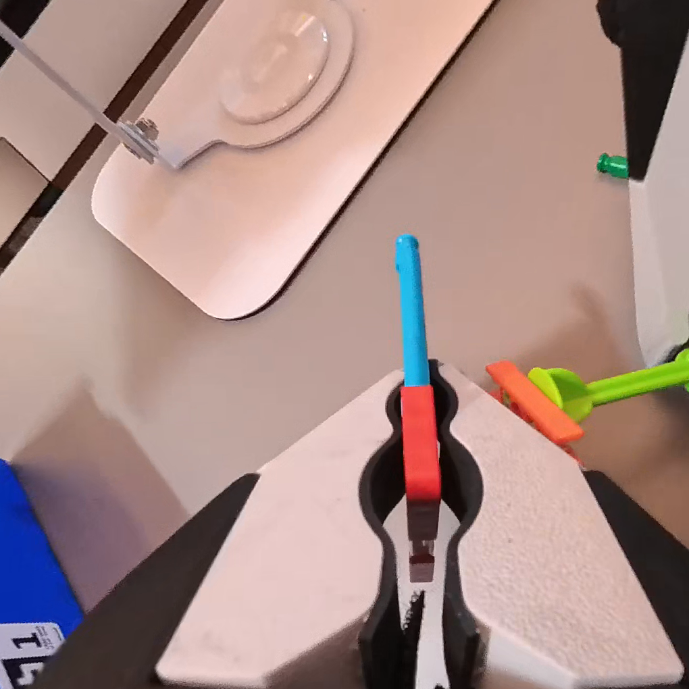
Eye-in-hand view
Q: In this image, which is closer: the surface at [57, 539] or the surface at [3, 440]?
A: The surface at [57, 539].
Q: Depth reading at the surface at [85, 647], in inches? Roughly is fine.
A: 3 inches.
Q: Could you estimate how far the surface at [656, 636] is from the camera, in inches? Roughly is fine.
A: 2 inches.
Q: From the camera's point of view, how much farther is the surface at [603, 447] than the surface at [684, 200], in inches? Roughly is fine.
A: 2 inches.
Q: Looking at this photo, what's the depth of the surface at [495, 174], in inches? Roughly is fine.
A: 8 inches.
